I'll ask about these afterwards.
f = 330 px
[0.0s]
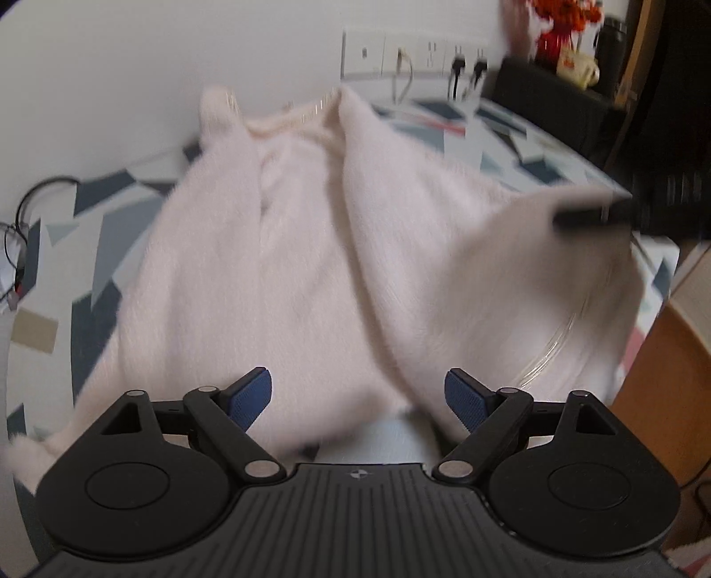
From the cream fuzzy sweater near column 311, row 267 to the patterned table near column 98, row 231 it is 28 cm.
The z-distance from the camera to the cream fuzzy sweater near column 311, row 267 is 28 cm.
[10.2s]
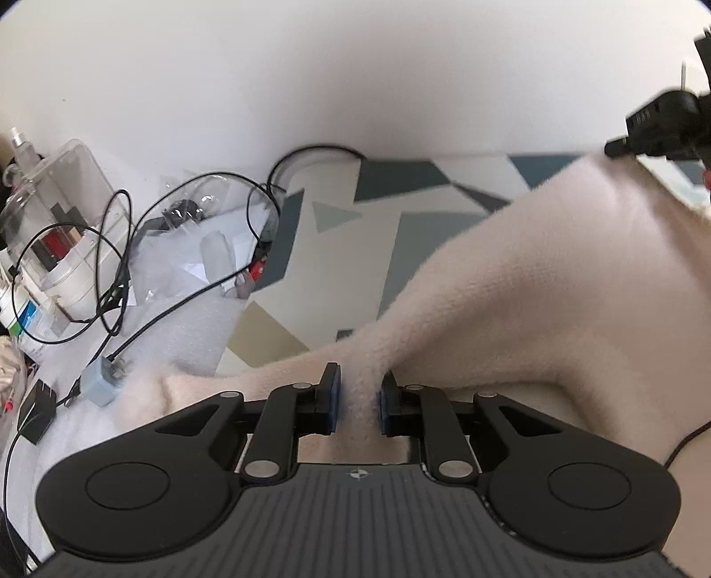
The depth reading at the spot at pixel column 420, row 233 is 29 cm.
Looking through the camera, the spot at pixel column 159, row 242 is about 39 cm away.
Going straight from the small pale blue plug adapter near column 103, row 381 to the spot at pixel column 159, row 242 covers 24 cm.
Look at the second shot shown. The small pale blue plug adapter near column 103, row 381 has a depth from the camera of 21 cm.
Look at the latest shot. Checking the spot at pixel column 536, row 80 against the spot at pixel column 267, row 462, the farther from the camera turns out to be the spot at pixel column 536, row 80.
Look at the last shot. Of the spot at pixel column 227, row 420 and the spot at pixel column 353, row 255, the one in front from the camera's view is the spot at pixel column 227, row 420.
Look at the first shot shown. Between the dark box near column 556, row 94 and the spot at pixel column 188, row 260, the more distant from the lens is the dark box near column 556, row 94.
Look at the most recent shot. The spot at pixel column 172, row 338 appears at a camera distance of 26 cm.
